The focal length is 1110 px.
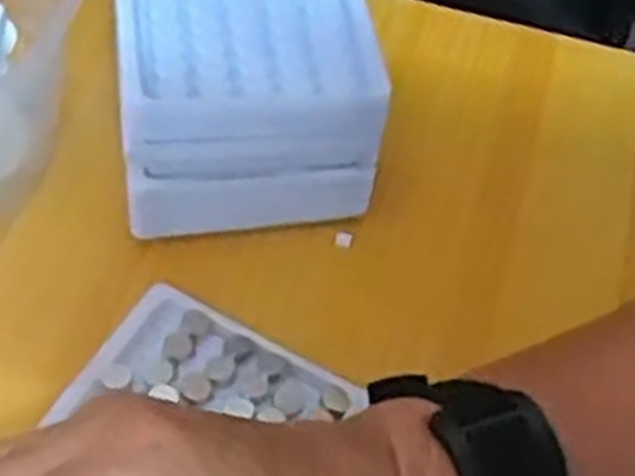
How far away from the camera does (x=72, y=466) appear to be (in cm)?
26.5

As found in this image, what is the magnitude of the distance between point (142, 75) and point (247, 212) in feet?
0.241

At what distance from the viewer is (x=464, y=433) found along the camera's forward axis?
324 millimetres

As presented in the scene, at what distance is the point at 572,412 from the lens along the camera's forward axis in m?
0.357

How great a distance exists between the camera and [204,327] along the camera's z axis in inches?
16.75

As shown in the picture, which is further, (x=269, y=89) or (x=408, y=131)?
(x=408, y=131)

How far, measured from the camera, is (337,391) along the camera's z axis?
16.24 inches

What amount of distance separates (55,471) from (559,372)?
0.174m

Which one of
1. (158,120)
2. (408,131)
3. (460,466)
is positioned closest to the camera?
(460,466)

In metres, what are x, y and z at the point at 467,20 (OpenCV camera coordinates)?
(0.073, -0.107, 0.541)

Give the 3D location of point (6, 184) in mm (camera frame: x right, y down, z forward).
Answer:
(-128, -22, 459)

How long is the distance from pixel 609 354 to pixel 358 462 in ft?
0.342

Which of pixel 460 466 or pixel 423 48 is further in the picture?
pixel 423 48

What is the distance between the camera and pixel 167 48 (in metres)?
0.417

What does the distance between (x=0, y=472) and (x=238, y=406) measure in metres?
0.140

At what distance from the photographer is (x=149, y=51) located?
414mm

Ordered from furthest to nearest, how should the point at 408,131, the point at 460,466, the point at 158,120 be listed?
the point at 408,131
the point at 158,120
the point at 460,466

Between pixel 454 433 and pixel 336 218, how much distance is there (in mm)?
151

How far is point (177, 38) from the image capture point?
1.384 feet

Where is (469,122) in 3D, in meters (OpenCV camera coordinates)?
(0.070, -0.053, 0.507)

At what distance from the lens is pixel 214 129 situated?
0.409 m

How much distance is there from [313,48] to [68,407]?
16.3 centimetres

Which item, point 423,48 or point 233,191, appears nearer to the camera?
point 233,191
